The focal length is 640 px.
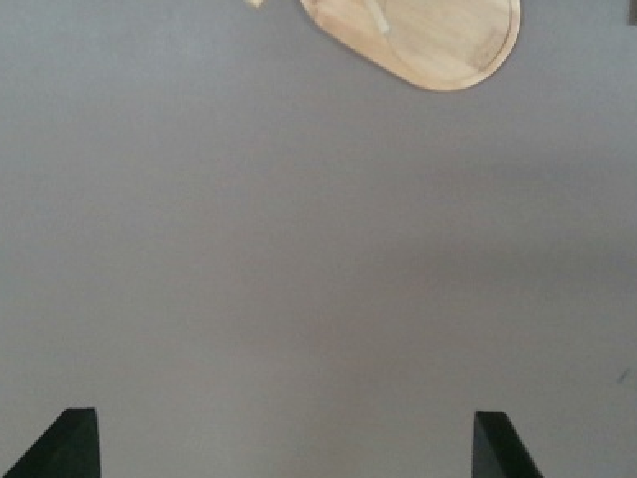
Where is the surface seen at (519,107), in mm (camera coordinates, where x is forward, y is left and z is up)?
(610, -195, 128)

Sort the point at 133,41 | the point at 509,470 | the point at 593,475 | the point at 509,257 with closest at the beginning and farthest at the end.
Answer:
the point at 509,470
the point at 133,41
the point at 509,257
the point at 593,475

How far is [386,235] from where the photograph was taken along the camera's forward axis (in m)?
0.64

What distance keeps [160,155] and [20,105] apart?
0.471 feet

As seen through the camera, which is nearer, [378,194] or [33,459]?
[33,459]

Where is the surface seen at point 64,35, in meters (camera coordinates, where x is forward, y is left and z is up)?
(0.601, 0.243, 0.195)

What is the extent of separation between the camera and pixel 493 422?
14.1 cm

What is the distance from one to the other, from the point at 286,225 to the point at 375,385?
19.5 cm

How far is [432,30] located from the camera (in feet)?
1.92

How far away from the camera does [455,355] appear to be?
2.200 ft

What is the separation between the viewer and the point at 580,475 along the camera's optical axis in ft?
2.30

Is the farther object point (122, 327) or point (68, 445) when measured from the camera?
point (122, 327)

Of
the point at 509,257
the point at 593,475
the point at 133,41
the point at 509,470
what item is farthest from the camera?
the point at 593,475

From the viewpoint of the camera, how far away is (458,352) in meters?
0.67

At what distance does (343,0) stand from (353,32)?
3.0 cm

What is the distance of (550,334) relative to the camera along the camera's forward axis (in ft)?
2.18

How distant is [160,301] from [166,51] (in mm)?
251

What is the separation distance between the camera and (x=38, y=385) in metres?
0.69

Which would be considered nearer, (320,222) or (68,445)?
(68,445)

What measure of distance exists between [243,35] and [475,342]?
38.8cm

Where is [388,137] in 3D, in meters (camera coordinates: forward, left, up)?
(0.619, -0.068, 0.100)

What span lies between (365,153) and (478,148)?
11.1 cm

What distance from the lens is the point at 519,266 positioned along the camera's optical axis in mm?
647
